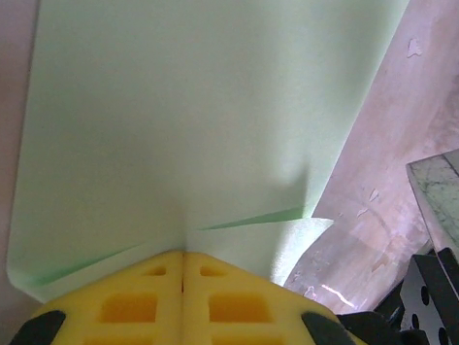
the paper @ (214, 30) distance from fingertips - 0.06 metres
